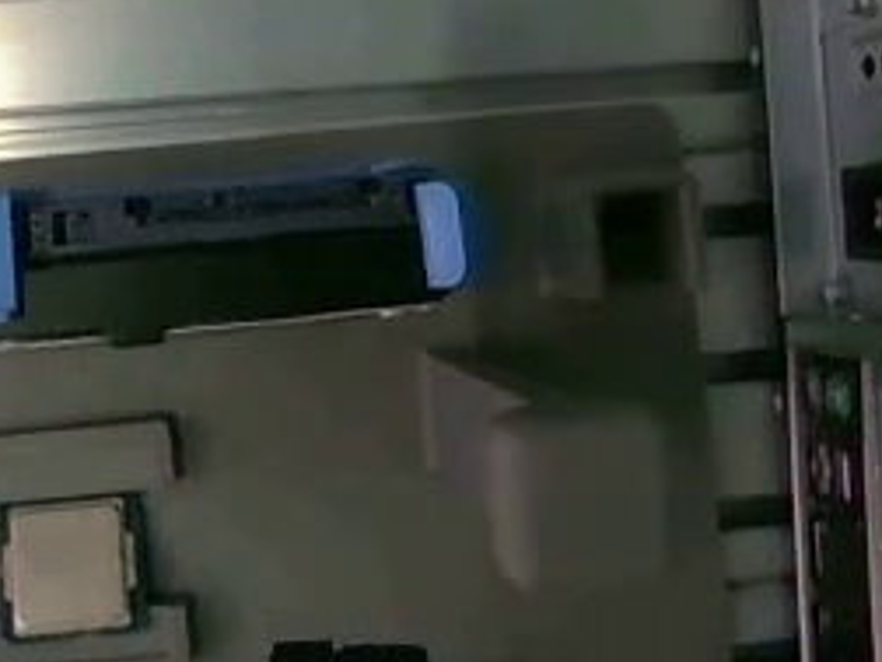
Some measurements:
Any idea how wide the square silver processor chip seen at 68,551 is (millimetres)? 33
What's the range from the camera to the square silver processor chip seen at 68,551 (millimetres)? 358
